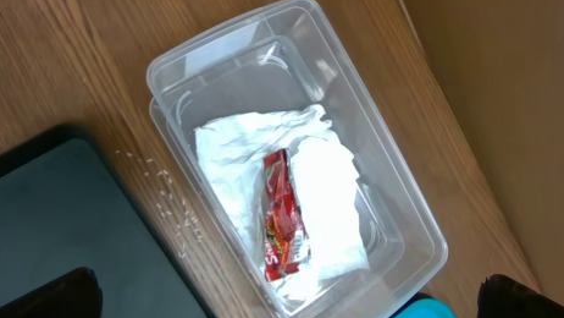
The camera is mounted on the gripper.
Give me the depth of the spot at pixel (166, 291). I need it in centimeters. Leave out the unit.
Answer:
42.1
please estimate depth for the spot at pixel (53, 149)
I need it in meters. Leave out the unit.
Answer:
0.400
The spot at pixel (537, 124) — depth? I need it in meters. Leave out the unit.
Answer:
0.461
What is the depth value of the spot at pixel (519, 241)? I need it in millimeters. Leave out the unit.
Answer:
578
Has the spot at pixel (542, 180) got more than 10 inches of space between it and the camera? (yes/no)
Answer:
Yes
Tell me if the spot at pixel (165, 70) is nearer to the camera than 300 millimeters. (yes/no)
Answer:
No
